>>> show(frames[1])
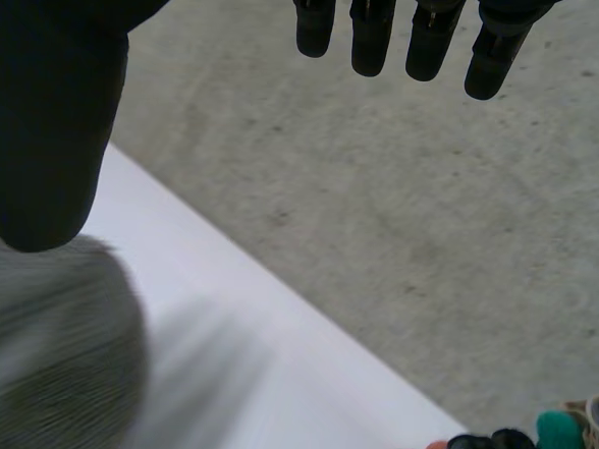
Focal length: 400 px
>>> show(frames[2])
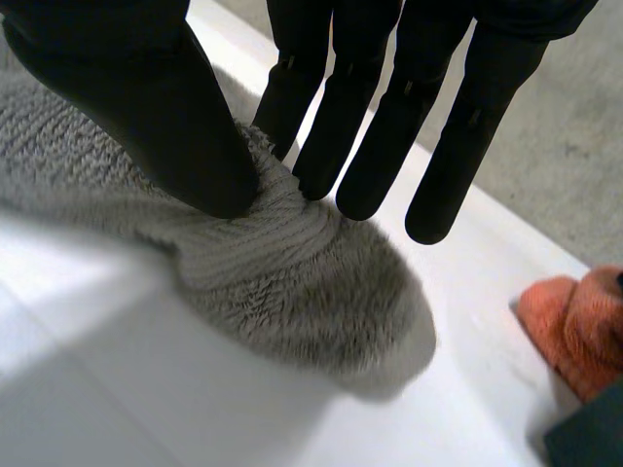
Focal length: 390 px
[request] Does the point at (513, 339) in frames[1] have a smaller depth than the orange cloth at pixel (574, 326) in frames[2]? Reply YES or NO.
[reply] NO
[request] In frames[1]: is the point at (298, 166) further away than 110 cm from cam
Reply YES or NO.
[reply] NO
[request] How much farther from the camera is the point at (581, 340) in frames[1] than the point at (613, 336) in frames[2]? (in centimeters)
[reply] 31.5
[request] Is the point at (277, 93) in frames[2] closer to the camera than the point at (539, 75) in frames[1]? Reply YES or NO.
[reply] YES
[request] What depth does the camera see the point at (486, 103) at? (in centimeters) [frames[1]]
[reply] 48.6
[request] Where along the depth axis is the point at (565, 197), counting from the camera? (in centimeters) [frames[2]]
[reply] 50.2
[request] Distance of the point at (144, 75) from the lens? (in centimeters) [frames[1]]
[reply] 56.7
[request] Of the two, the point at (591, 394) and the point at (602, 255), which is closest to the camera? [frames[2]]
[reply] point at (591, 394)
